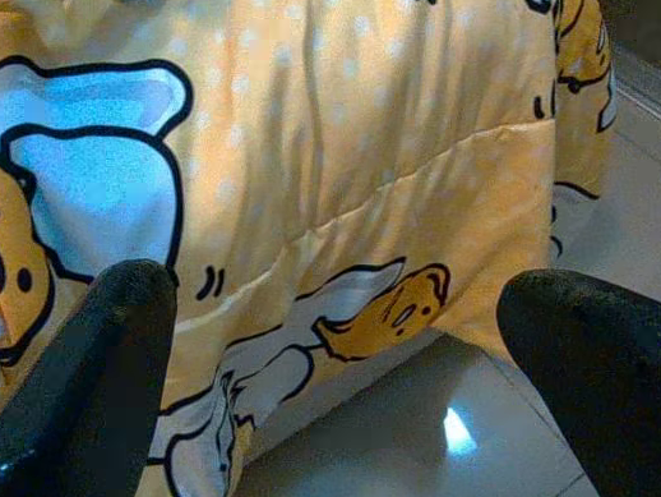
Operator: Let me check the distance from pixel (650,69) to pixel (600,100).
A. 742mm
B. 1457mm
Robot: A. 742mm
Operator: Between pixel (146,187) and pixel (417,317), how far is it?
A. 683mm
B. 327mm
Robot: B. 327mm
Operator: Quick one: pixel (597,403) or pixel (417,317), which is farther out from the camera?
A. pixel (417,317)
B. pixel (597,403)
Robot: A. pixel (417,317)
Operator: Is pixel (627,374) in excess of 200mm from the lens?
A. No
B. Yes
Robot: A. No
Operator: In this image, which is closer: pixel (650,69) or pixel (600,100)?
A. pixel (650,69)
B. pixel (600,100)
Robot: B. pixel (600,100)
